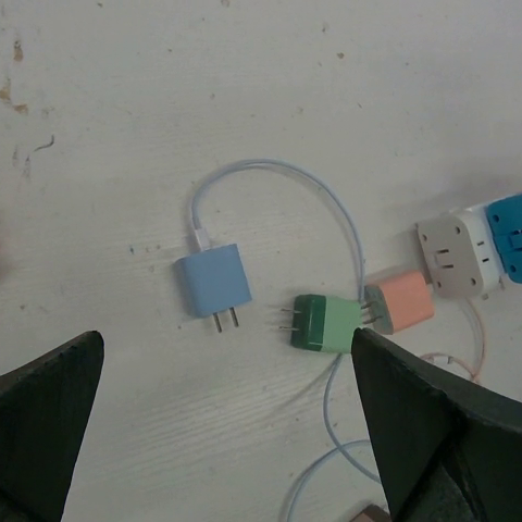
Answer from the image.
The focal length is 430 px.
the white cube-shaped socket block_width	0.05 meters
depth reading for the blue charger near (x=214, y=280)	0.28 meters
